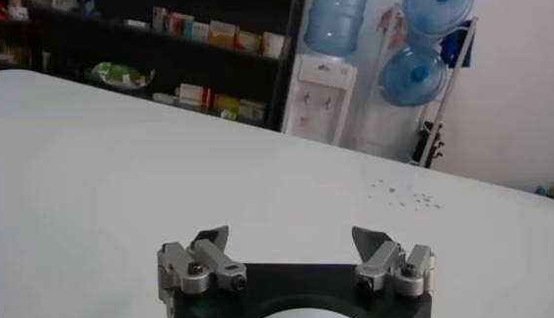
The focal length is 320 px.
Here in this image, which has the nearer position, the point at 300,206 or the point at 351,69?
the point at 300,206

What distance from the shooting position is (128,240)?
11.88 inches

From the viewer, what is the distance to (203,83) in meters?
2.003

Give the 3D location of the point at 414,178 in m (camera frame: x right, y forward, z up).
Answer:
(0.248, 0.582, -0.036)

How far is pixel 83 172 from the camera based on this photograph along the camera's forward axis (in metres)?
0.396

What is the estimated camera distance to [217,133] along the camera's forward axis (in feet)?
2.002

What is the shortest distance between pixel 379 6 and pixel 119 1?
1.524 meters

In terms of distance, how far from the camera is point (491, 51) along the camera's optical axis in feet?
5.598

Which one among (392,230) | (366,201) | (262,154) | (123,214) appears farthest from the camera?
(262,154)

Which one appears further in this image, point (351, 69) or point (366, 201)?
point (351, 69)

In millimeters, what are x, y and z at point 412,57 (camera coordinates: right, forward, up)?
(625, 1482, 468)

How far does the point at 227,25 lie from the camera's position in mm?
1779

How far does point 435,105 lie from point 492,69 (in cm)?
34.1

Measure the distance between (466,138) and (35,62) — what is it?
97.64 inches

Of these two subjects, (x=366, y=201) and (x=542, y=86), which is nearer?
(x=366, y=201)

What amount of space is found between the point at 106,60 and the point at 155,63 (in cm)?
34.1

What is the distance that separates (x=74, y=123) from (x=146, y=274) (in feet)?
1.235

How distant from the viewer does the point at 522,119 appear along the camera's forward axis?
1799mm

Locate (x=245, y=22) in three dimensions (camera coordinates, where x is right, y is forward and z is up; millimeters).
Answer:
(-179, 1846, 787)

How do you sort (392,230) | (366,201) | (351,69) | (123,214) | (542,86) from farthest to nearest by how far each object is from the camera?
(542,86) > (351,69) > (366,201) > (392,230) > (123,214)

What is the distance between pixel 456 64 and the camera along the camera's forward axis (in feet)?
4.655

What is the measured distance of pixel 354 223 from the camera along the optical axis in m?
0.405

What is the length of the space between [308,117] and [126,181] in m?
1.298
